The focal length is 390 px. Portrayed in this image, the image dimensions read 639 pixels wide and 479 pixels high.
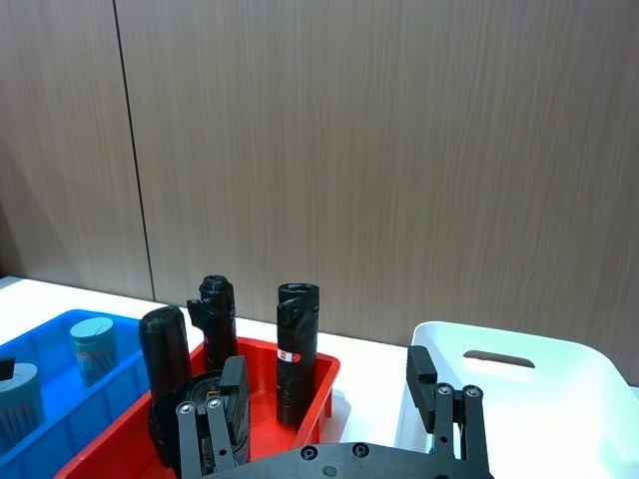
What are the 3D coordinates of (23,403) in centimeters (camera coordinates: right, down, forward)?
(-29.5, 16.4, 39.1)

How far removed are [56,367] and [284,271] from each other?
0.345m

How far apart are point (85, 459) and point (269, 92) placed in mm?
477

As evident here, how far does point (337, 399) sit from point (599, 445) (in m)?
0.278

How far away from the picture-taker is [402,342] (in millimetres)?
619

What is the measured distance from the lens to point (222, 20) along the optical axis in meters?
0.551

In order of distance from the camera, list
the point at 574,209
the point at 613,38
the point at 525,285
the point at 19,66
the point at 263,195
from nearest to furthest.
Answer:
the point at 613,38 → the point at 574,209 → the point at 525,285 → the point at 263,195 → the point at 19,66

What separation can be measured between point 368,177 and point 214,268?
0.315m

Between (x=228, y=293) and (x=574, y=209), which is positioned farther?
(x=574, y=209)

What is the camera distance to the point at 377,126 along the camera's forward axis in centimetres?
53.1

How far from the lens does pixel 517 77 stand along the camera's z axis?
18.31 inches

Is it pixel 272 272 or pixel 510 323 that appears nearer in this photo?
pixel 510 323

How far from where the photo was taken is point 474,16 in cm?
45.9

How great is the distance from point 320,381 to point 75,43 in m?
0.643

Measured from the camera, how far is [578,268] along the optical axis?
50.9 cm

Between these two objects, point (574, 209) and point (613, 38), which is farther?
point (574, 209)

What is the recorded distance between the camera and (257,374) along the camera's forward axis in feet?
1.642

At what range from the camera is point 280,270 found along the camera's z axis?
2.117ft

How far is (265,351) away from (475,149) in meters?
0.370

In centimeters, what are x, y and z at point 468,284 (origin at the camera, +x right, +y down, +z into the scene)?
(21.6, 6.4, 56.0)

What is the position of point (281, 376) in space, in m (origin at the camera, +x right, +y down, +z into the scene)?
(-0.040, 0.151, 0.434)

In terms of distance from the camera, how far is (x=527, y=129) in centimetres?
47.9

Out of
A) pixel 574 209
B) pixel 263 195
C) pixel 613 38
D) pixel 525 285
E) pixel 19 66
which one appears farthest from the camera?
pixel 19 66
